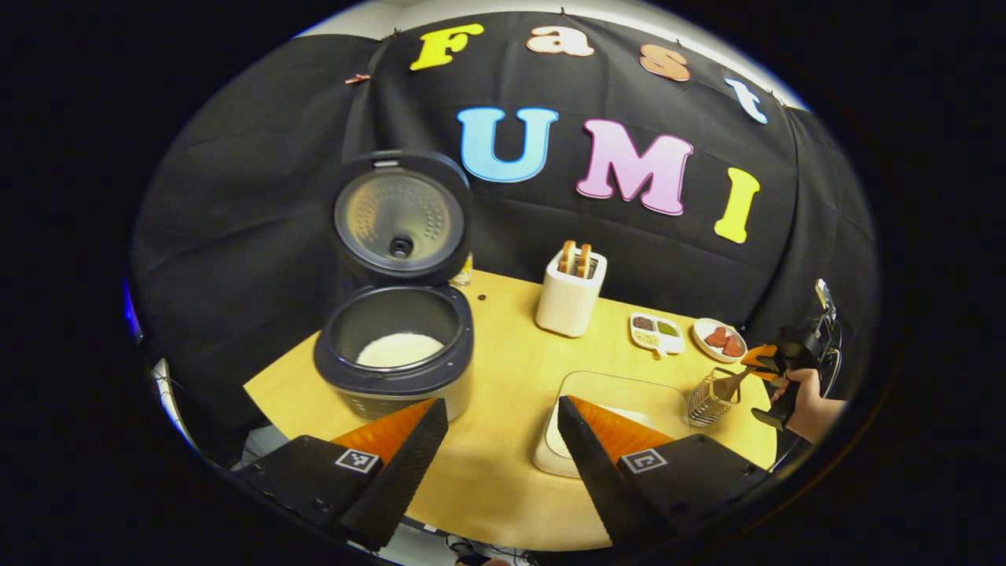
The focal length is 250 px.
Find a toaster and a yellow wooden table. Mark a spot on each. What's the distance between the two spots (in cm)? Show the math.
Toaster: pixel (567, 292), depth ≈ 51.8 cm
Yellow wooden table: pixel (503, 464), depth ≈ 27.5 cm
Offset in the image plane ≈ 30.4 cm
Depth offset = 51.8 - 27.5 = 24.3 cm
Straight-line distance = sqrt(offset in the image plane^2 + depth offset^2) = sqrt(30.4^2 + 24.3^2) = 38.9 cm
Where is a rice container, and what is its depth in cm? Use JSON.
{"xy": [621, 393], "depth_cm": 34.4}
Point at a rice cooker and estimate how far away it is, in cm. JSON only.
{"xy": [398, 358], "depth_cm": 38.0}
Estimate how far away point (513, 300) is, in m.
0.718
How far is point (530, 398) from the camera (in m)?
0.405
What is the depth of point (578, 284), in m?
0.505
